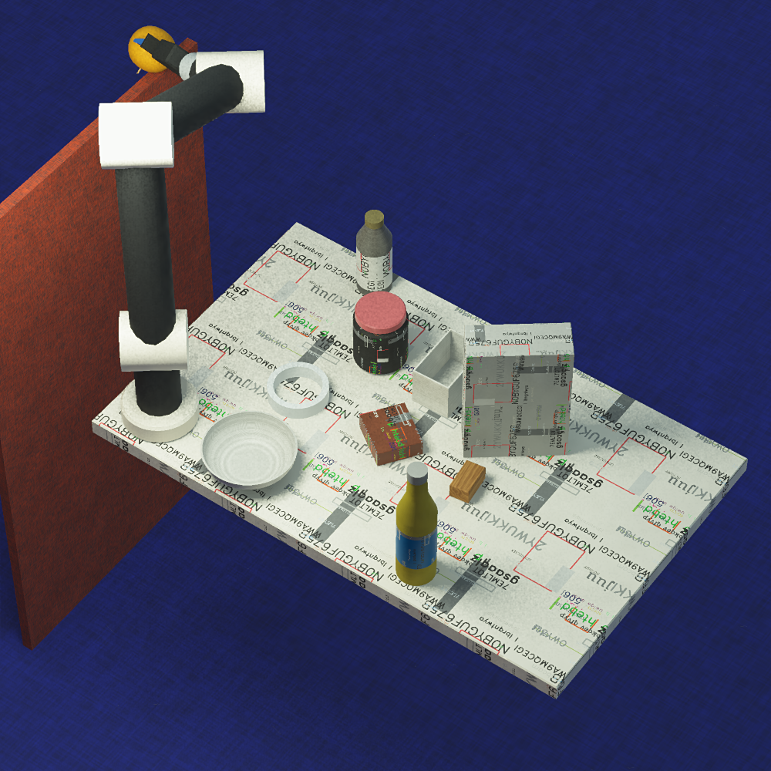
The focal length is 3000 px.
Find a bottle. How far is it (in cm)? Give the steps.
Pixel: (374, 254)
Opposite edges: (356, 252), (392, 252)
Apparent span = 392 - 356 = 36 px
Actual span ≈ 5.5 cm
Depth = focal length * actual span / apparent span = 3000 * 5.5 / 36 = 458.3 cm
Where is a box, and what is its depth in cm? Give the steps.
Pixel: (516, 389)
Opposite edges: (461, 391), (571, 388)
Apparent span = sqrt((571 - 461)^2 + (391 - 388)^2) = 110 px
Actual span ≈ 16.2 cm
Depth = focal length * actual span / apparent span = 3000 * 16.2 / 110 = 441.8 cm
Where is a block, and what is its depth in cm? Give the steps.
Pixel: (467, 481)
Opposite edges: (456, 497), (478, 465)
Apparent span = sqrt((478 - 456)^2 + (497 - 465)^2) = 39 px
Actual span ≈ 6.0 cm
Depth = focal length * actual span / apparent span = 3000 * 6.0 / 39 = 461.5 cm
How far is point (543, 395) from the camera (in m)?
4.437
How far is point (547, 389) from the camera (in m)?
4.426
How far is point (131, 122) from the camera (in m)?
4.108
